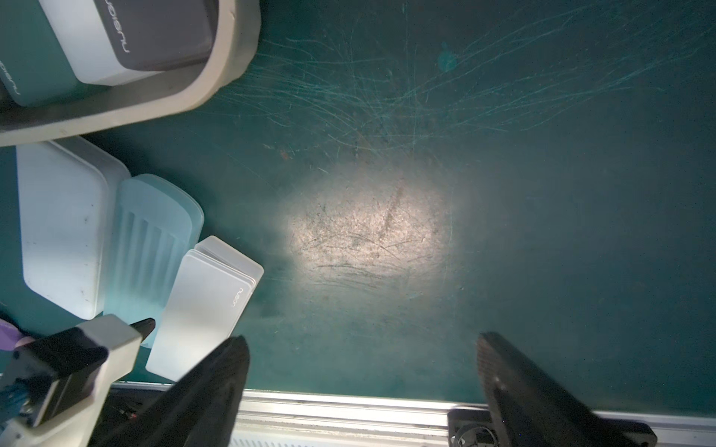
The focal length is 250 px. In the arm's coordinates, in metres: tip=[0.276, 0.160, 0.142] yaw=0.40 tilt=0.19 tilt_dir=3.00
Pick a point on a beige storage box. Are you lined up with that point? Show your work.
Beige storage box: pixel (217, 76)
Spot straight below the gripper: (383, 218)
Error right in the image ≈ -0.091 m
Error up in the image ≈ 0.097 m
Image right, in the arm's axes = (cos(yaw), sin(yaw)) = (cos(0.40), sin(0.40)) = (0.921, 0.389)
Image up, in the arm's axes = (-sin(yaw), cos(yaw)) = (-0.389, 0.921)
Move = error right × image right + error up × image up = -0.091 × (0.921, 0.389) + 0.097 × (-0.389, 0.921) = (-0.122, 0.054) m
Goal = tip + move = (0.276, 0.160) + (-0.122, 0.054) = (0.154, 0.214) m
Distance to move = √((-0.122)² + 0.054²) = 0.133 m
Lined up (within 0.02 m)? 0.133 ≥ 0.02, so no
